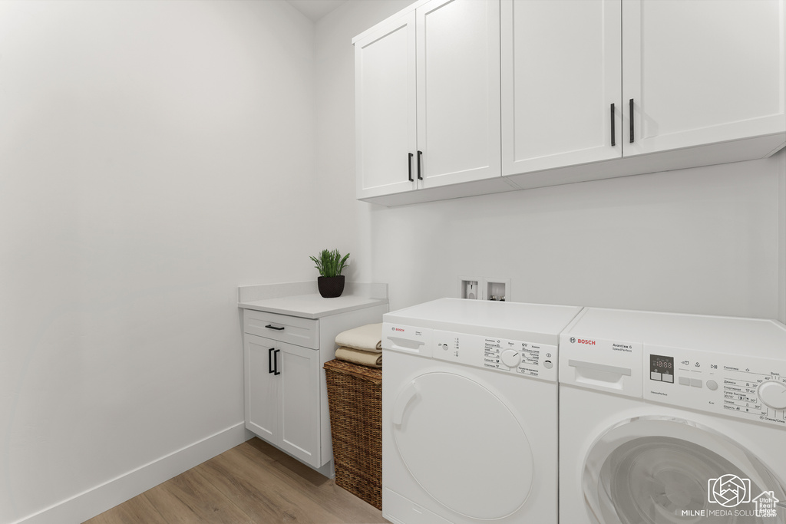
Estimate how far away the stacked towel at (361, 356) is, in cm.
159.2
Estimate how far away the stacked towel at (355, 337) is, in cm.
163.1
